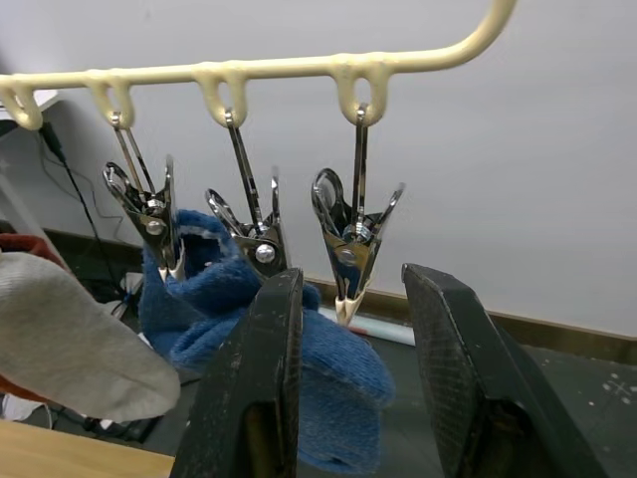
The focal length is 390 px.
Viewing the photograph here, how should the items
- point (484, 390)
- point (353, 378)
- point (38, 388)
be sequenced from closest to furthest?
point (484, 390), point (353, 378), point (38, 388)

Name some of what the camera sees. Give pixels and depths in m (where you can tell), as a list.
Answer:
- light grey sock (71, 343): 0.218 m
- empty silver clip (351, 240)

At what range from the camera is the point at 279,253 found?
161mm

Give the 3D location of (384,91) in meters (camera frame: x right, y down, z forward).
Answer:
(0.020, -0.044, 0.120)

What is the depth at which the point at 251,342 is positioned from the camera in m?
0.069

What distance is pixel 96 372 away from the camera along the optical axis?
0.764 feet

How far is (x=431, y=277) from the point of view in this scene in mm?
89

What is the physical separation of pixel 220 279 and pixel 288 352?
0.093 meters

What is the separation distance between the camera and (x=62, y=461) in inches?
12.13

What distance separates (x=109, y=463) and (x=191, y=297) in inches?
9.60

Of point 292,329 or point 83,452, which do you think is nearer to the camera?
point 292,329

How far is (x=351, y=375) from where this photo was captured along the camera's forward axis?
0.408 ft

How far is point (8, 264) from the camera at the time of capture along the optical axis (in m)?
0.193

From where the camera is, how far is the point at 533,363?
67mm

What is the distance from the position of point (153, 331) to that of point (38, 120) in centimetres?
12.4

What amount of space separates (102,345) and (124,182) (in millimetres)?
130

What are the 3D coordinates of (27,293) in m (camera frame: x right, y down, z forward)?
(-0.147, 0.029, 0.194)

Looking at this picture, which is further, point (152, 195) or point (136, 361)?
point (136, 361)
